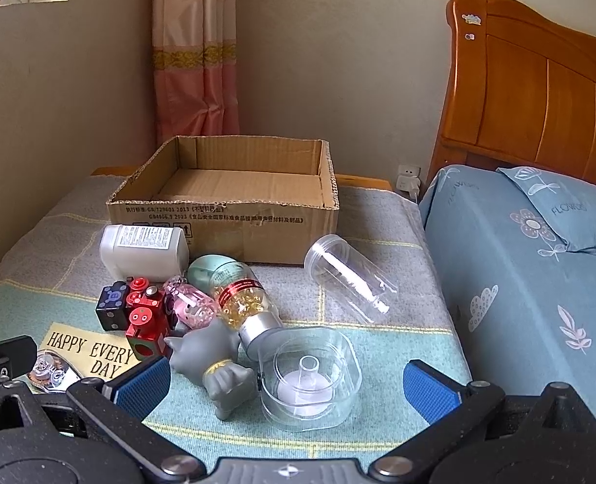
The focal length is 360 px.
What's the camera-distance offset of the spot at (492,180) beyond the spot at (274,179)? 44.3 centimetres behind.
What's the camera-distance offset of the spot at (492,184) beyond the spot at (94,53)? 37.5 centimetres behind.
What's the camera-distance offset of the spot at (466,148) beyond the spot at (37,321)? 76.1 centimetres behind.
Depth of the spot at (166,23) from the viewer? Approximately 77.6 centimetres.
dist the spot at (166,23) to the spot at (37,321)? It comes to 81.0 centimetres.
How far are the spot at (94,53) and the spot at (274,179) from each other? My estimate is 51.1 centimetres.
